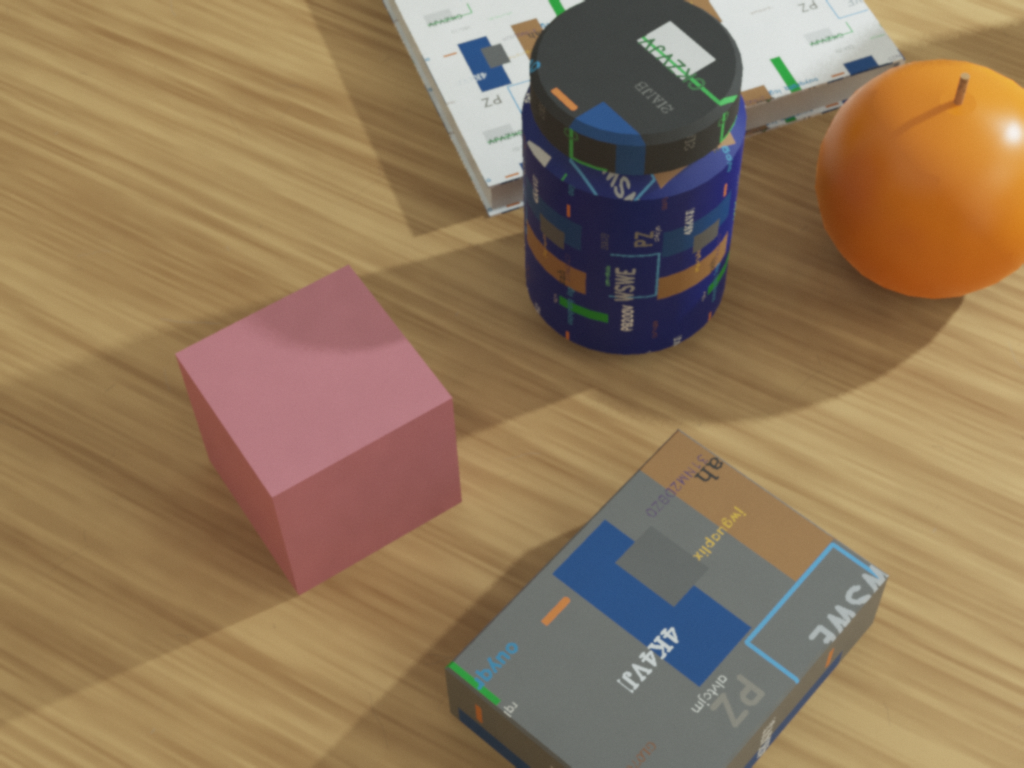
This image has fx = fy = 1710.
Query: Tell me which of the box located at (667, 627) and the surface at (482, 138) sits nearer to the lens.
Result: The box located at (667, 627)
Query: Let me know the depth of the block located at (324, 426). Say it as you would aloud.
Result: Forty-three centimetres
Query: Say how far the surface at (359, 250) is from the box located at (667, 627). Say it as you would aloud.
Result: Seventeen centimetres
